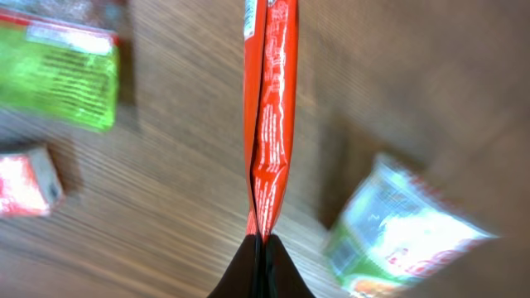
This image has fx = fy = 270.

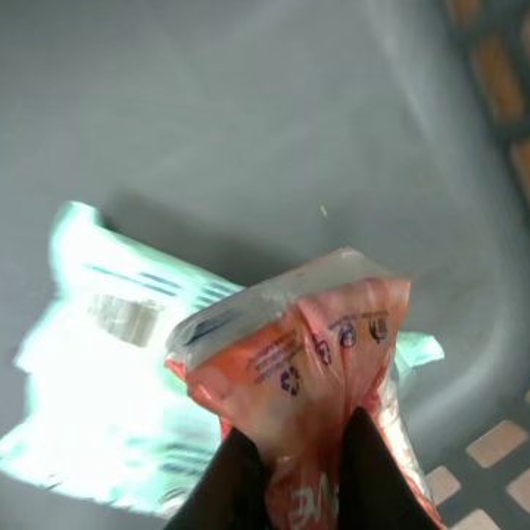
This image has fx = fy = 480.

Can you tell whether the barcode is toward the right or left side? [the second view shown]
left
